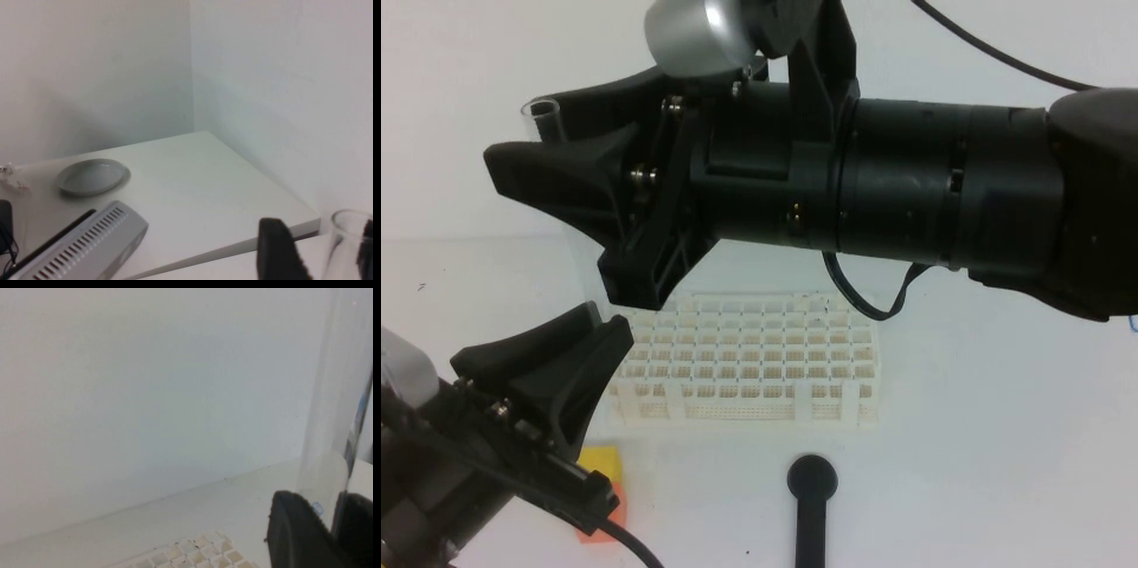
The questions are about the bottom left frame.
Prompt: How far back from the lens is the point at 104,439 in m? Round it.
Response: around 0.52 m

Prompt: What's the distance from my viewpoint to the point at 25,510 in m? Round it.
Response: around 0.49 m

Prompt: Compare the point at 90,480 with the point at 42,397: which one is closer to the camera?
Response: the point at 42,397

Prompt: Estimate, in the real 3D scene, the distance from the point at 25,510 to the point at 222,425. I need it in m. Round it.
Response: around 0.35 m

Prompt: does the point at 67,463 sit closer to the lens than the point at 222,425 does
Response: yes

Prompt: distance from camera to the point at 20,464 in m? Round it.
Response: around 0.47 m

